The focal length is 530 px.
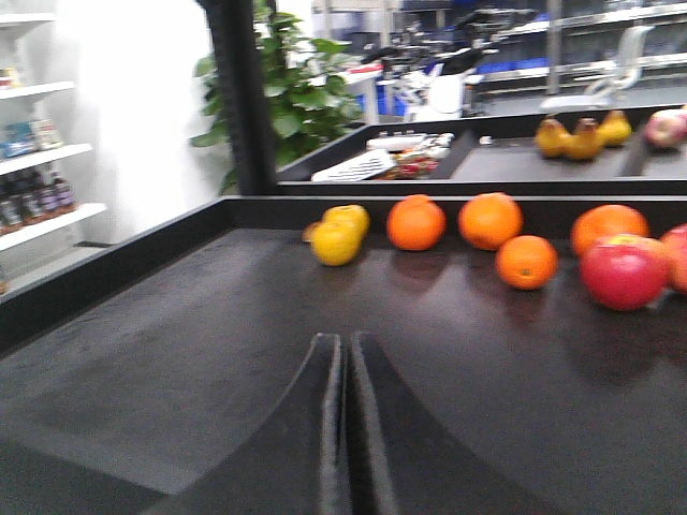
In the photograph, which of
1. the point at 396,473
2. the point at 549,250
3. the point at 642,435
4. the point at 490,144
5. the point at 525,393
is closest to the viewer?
the point at 396,473

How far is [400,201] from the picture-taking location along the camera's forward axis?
1002 mm

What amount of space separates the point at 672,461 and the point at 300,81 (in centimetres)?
245.6

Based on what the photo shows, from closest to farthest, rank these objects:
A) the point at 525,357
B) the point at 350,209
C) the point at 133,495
1. the point at 133,495
2. the point at 525,357
3. the point at 350,209

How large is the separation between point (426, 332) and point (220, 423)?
0.276 m

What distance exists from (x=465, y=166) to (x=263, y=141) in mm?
572

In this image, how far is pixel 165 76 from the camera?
8.643 feet

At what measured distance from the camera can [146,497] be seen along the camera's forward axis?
411mm

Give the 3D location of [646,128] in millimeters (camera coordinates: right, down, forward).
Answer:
(778, -287, 1353)

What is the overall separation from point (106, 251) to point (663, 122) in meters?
1.288

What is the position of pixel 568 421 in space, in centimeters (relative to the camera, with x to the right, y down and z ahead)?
(21.4, 16.9, 50.0)

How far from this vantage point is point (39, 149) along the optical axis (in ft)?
8.637

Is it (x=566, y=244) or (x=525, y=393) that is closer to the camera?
(x=525, y=393)

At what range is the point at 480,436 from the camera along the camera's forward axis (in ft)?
1.630

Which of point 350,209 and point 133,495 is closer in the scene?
point 133,495

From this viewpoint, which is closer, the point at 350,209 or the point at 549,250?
the point at 549,250

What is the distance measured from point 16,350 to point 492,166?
112.8 cm

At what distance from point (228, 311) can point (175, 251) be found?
1.017 ft

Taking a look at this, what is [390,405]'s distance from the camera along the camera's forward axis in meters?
0.086

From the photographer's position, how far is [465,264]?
33.85 inches

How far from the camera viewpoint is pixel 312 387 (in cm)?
9.1

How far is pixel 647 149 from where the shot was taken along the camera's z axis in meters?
1.297

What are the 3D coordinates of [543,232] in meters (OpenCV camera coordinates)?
(0.349, -0.015, 0.911)
